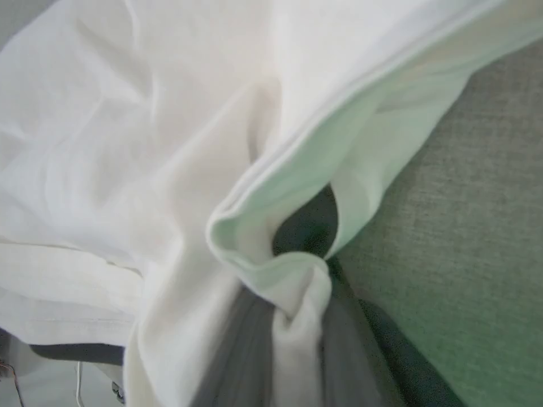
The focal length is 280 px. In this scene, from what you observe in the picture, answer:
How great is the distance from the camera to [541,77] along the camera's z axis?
63 mm

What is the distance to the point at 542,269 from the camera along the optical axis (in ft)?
0.210

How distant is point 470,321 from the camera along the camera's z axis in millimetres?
74

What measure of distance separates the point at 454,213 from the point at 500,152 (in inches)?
0.79

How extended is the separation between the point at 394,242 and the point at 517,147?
0.136 feet

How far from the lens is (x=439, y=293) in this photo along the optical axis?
78 millimetres

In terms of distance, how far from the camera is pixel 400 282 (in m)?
0.083

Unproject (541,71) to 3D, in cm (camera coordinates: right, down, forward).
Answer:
(7.0, -3.4, 6.3)

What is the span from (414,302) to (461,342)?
0.017m

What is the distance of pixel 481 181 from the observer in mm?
71

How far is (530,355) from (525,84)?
0.239 feet

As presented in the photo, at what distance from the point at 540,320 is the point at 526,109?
2.20 inches

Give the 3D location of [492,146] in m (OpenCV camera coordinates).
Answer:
(0.060, -0.016, 0.069)

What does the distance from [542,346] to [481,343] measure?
0.015m

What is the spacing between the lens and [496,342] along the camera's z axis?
70mm

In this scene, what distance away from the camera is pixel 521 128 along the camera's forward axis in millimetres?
65

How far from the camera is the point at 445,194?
0.249 ft

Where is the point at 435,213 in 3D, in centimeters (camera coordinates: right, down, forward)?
(4.8, 0.3, 7.7)
